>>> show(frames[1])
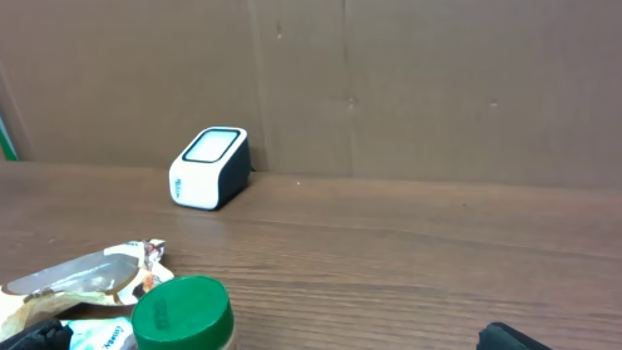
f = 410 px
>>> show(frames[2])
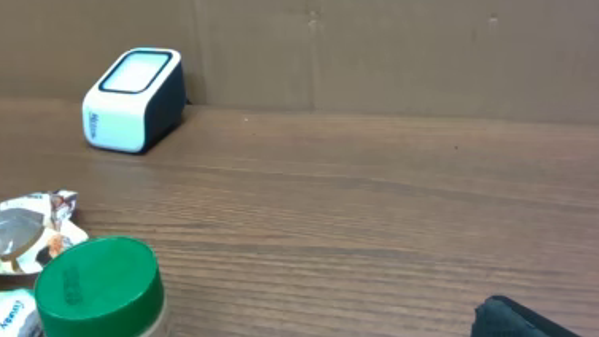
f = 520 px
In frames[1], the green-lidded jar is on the left.
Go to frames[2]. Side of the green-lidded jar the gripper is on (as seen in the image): right
